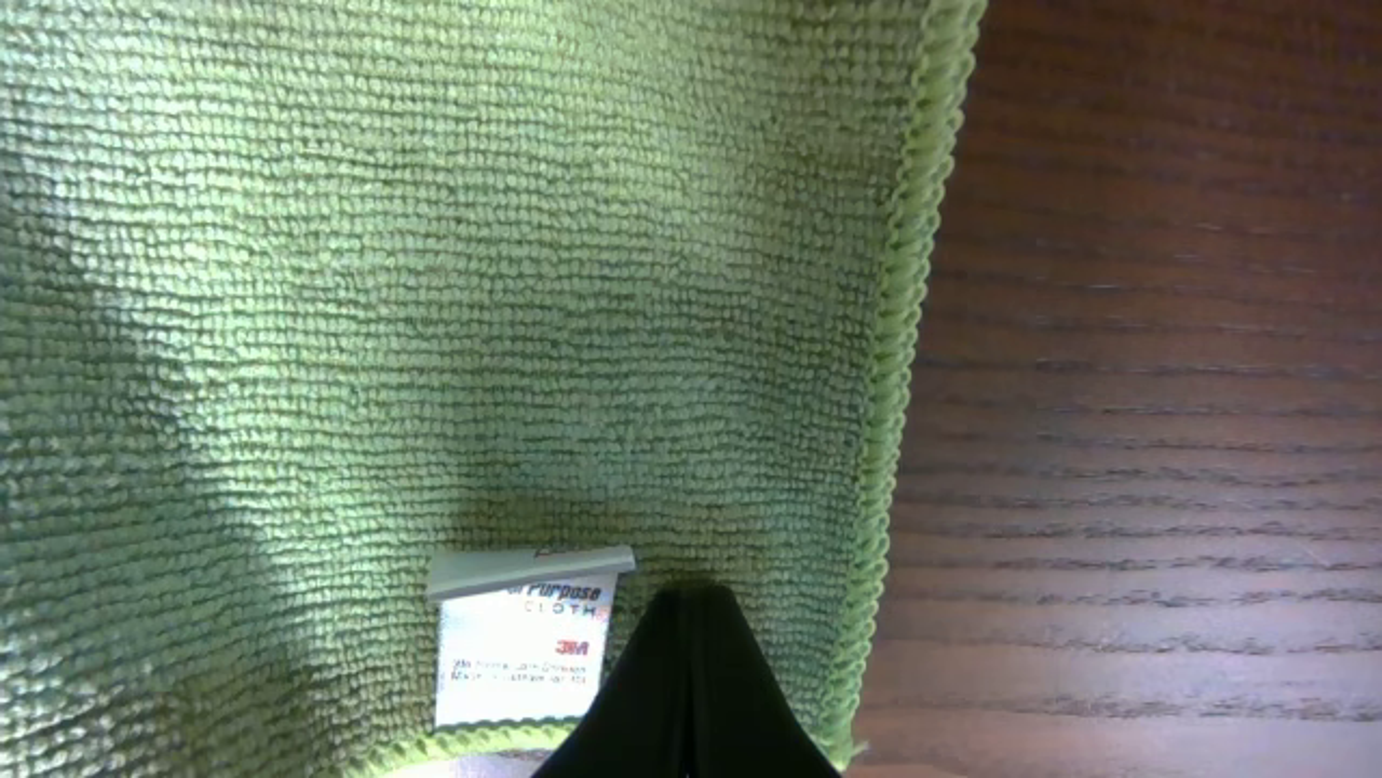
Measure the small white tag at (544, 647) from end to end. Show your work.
Real size ≈ 2.0 cm
Edge pixels: (438, 655), (602, 644)
Size in pixels = √((602 - 438)² + (655 - 644)²) = 164 px
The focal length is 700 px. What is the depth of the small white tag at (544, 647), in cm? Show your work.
Depth = focal length × real size / size in pixels = 700 × 2.0 / 164 = 8.5 cm
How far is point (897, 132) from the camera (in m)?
0.080
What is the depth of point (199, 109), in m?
0.070
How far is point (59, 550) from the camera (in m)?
0.077
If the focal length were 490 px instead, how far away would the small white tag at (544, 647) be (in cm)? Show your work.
Depth = focal length × real size / size in pixels = 490 × 2.0 / 164 = 6.0 cm
